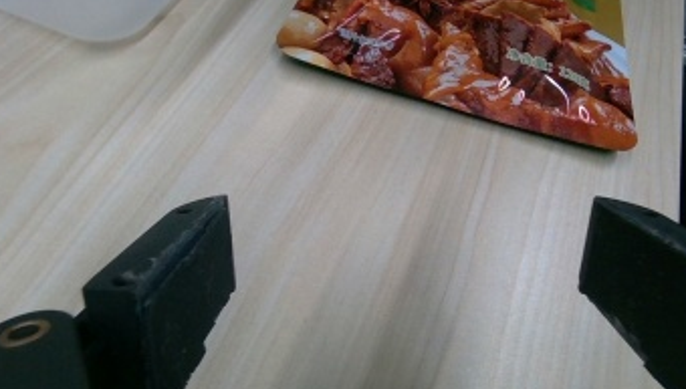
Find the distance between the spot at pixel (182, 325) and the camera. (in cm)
7.5 centimeters
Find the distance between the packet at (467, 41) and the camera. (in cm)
19.2 centimeters
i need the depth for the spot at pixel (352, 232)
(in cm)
15.9 centimeters
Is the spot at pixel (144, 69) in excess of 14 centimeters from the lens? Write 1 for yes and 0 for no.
1
